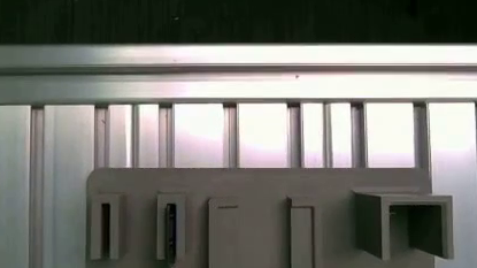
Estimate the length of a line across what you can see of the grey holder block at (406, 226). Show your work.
Actual span ≈ 4.9 cm
Edge pixels: (356, 226), (451, 226)
Span in the image = 451 − 356 = 95 px
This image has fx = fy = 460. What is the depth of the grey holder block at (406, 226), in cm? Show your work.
Depth = focal length × actual span / span in the image = 460 × 4.9 / 95 = 23.7 cm
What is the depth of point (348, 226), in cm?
27.1
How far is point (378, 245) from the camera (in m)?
0.24
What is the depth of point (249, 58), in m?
0.28
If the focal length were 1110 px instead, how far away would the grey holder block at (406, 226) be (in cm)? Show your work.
Depth = focal length × actual span / span in the image = 1110 × 4.9 / 95 = 57.3 cm
